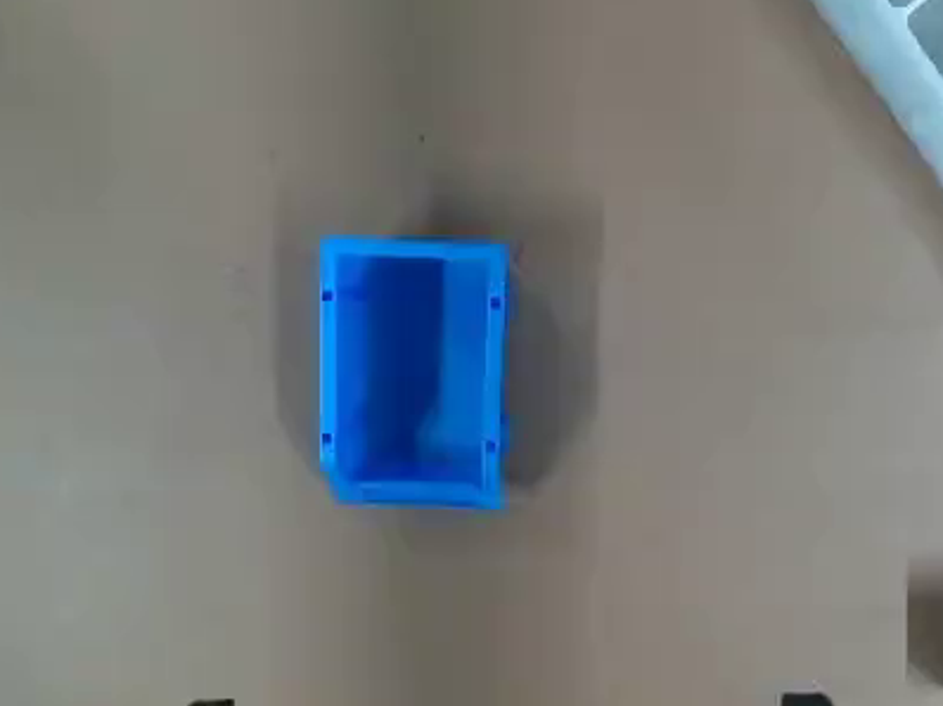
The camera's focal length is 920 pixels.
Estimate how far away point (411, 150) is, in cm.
61.8
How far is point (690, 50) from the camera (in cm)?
60.1
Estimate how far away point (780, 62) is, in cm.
60.0
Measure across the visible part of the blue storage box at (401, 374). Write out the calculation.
True size: about 11.2 cm
Edge pixels: (321, 374), (503, 374)
Apparent size = 503 - 321 = 182 px
